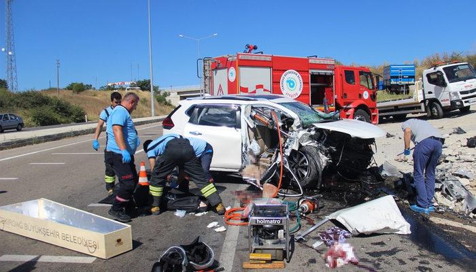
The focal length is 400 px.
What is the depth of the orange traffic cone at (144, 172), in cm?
609.4
